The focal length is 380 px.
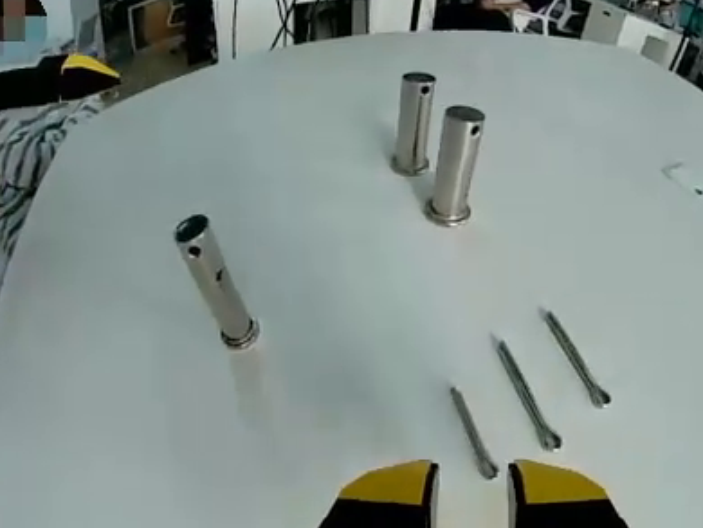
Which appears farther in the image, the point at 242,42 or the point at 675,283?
the point at 242,42

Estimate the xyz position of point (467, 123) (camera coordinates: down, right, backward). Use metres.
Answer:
(-0.067, 0.051, -0.165)

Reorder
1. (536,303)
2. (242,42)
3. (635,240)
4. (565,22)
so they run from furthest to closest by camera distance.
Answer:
(565,22) > (242,42) > (635,240) > (536,303)

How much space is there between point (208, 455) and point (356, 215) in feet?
0.479

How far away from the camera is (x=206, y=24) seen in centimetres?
282.3

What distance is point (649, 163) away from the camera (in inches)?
10.35

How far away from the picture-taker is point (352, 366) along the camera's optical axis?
0.154 metres

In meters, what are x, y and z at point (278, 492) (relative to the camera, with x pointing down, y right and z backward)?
(0.081, -0.032, -0.121)

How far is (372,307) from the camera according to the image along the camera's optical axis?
0.570 ft

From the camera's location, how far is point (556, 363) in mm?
145

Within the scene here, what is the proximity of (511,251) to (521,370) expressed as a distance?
0.072 meters

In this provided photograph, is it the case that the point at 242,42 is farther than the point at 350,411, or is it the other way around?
the point at 242,42

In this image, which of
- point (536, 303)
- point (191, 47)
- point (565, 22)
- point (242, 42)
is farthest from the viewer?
point (191, 47)

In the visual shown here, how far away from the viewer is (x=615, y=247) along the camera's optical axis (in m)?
0.191

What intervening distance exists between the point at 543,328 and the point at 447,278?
0.052 meters

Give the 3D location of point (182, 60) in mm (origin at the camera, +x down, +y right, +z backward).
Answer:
(-1969, -1790, -3127)

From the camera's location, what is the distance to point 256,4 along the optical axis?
1536 millimetres

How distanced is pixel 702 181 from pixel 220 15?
6.540ft

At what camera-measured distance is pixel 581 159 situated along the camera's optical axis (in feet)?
0.849

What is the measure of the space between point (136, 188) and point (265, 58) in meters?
0.285

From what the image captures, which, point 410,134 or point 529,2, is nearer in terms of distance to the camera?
point 410,134

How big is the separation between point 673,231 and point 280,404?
0.272 metres

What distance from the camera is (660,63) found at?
7.346 ft
